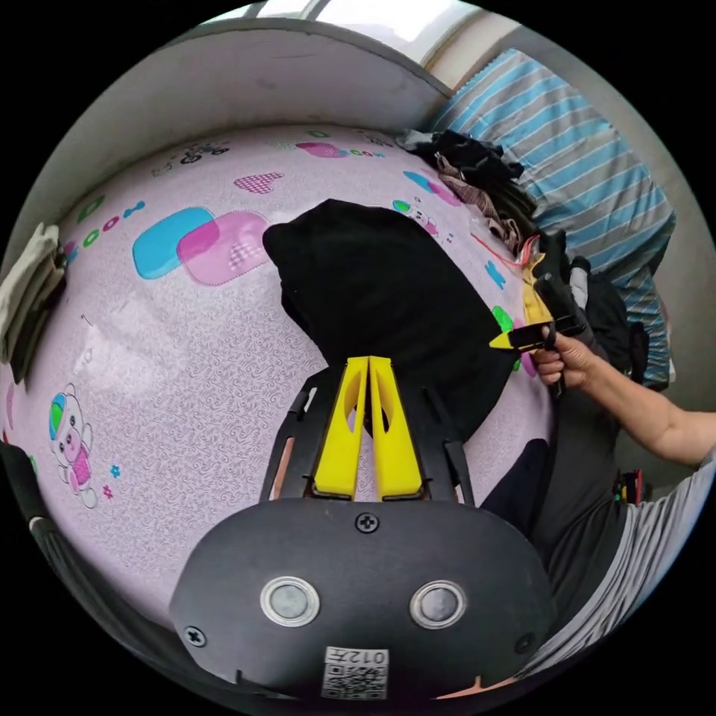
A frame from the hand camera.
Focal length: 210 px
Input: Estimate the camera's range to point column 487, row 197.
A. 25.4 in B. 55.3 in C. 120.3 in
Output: A. 25.4 in
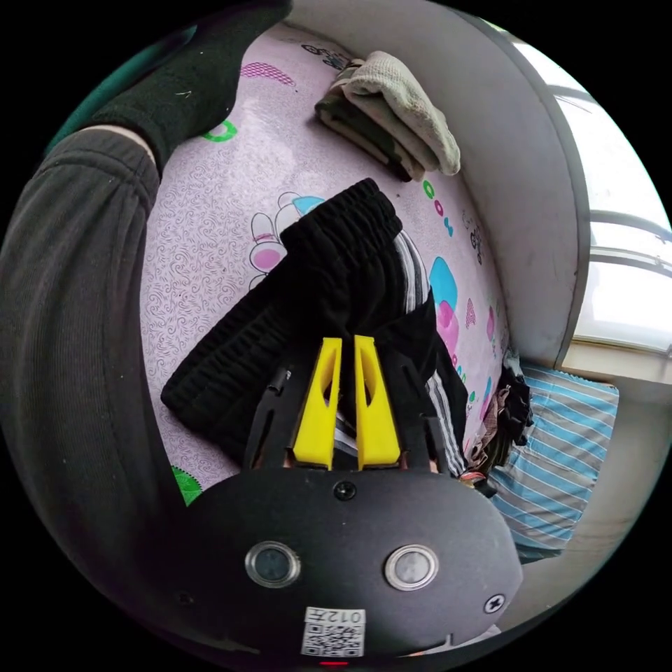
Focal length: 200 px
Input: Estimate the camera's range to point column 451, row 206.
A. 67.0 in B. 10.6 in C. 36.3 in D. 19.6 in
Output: D. 19.6 in
